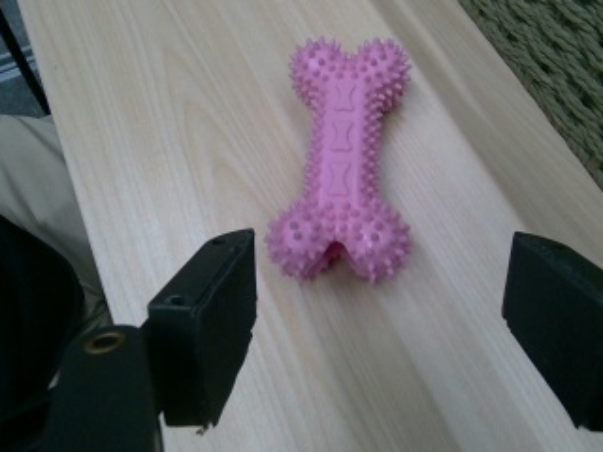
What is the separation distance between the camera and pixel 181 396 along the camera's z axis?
0.072 meters

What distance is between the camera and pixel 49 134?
33.2cm

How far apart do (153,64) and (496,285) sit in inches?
8.40

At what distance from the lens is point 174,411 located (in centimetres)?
7.3

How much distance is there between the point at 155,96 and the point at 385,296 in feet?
0.530

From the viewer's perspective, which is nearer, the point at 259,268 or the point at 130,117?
the point at 259,268

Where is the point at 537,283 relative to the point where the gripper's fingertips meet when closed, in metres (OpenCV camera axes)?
(0.031, 0.006, -0.028)

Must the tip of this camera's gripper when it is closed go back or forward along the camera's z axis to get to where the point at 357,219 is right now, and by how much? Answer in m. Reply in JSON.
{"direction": "forward", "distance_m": 0.048}

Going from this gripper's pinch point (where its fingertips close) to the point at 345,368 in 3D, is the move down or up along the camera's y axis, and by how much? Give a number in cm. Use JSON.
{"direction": "down", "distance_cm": 5.2}

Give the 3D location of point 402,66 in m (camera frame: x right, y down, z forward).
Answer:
(0.047, -0.075, 0.188)

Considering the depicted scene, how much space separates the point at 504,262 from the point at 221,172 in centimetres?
14.0

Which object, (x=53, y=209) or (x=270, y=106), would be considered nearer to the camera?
(x=270, y=106)

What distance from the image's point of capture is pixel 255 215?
19.6cm

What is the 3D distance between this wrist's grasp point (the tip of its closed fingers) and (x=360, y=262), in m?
0.045

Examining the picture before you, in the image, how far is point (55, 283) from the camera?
0.297 m

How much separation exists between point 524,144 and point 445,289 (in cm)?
8.5

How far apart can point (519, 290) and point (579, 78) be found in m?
0.133

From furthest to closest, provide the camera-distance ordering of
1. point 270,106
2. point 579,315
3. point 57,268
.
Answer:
point 57,268 > point 270,106 > point 579,315

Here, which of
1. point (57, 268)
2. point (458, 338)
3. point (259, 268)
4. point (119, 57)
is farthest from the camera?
point (57, 268)

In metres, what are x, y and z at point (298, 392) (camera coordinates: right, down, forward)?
(-0.001, 0.067, 0.166)

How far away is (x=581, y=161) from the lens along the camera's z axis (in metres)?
0.185

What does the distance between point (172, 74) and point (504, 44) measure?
0.589ft

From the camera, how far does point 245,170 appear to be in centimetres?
20.5

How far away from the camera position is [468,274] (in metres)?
0.173

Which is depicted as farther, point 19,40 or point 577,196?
point 19,40

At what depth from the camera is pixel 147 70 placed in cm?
23.6

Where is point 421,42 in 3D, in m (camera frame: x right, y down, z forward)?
(0.067, -0.102, 0.221)
